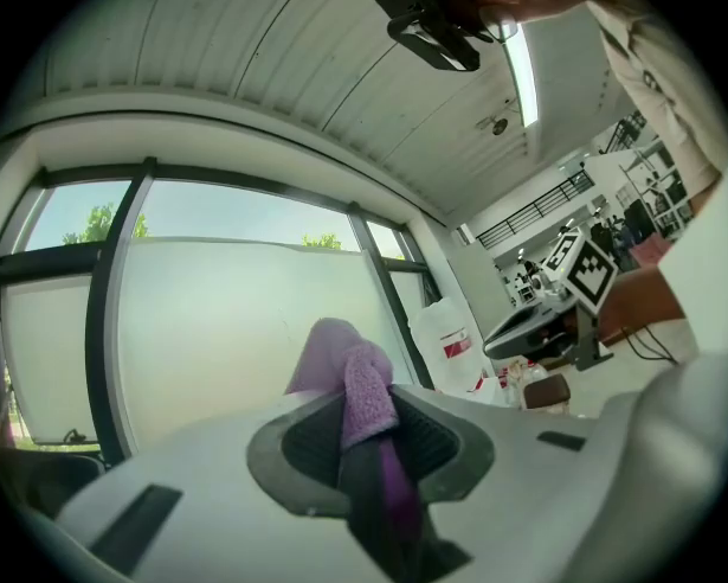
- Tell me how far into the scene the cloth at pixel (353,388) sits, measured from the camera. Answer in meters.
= 0.094
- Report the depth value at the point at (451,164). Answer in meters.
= 2.014
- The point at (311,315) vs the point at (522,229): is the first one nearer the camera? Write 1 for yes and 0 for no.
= 1
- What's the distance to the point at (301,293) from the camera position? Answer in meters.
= 1.047
